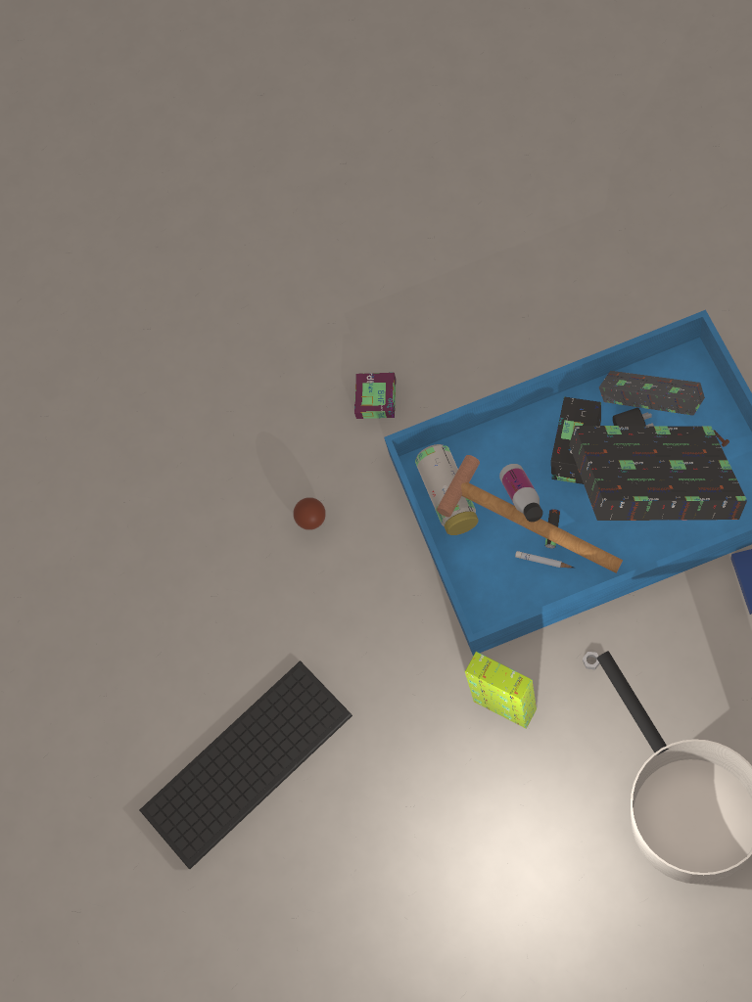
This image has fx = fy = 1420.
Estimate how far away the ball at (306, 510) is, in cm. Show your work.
Actual size ≈ 5.6 cm
Edge pixels: (298, 502), (321, 525)
Size in pixels = √((321 - 298)² + (525 - 502)²) = 33 px
Distance = focal length × actual size / size in pixels = 1420 × 5.6 / 33 = 241.0 cm
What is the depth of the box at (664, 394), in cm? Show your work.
Actual size ≈ 18.0 cm
Edge pixels: (600, 385), (703, 400)
Size in pixels = √((703 - 600)² + (400 - 385)²) = 104 px
Distance = focal length × actual size / size in pixels = 1420 × 18.0 / 104 = 245.8 cm
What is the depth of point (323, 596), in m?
2.44
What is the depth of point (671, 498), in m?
2.26
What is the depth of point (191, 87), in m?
2.91
